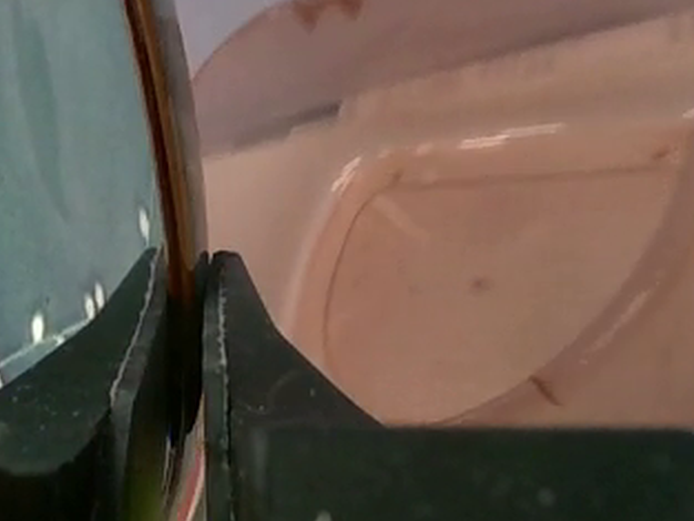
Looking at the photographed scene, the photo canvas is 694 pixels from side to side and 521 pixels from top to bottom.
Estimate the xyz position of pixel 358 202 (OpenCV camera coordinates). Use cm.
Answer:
(0.8, -4.9, 72.8)

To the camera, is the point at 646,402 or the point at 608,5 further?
the point at 608,5

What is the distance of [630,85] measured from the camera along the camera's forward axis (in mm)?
620

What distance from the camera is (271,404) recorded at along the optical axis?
83 mm

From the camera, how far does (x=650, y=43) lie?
2.066ft

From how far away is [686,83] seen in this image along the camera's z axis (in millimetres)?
594

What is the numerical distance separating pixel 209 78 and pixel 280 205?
15.9cm

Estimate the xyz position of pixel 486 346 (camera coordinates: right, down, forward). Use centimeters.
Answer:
(8.8, 5.4, 58.6)

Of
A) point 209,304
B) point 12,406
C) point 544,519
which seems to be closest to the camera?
point 544,519

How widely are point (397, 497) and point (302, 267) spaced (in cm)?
69.7

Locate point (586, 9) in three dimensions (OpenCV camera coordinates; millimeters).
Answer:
(150, -159, 557)

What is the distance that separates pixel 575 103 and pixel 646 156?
0.08 metres

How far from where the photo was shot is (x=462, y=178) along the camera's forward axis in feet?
2.20

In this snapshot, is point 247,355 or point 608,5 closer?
point 247,355

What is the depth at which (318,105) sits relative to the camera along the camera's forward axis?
28.49 inches

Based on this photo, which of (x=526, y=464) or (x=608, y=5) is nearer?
(x=526, y=464)

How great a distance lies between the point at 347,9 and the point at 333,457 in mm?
615

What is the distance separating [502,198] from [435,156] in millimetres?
82

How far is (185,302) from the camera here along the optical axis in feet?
0.39

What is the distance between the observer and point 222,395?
0.09 metres

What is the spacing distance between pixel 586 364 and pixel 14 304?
0.742 ft

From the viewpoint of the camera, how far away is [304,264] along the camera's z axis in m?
0.73

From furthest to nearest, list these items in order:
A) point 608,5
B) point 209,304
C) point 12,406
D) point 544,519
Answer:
point 608,5 → point 209,304 → point 12,406 → point 544,519
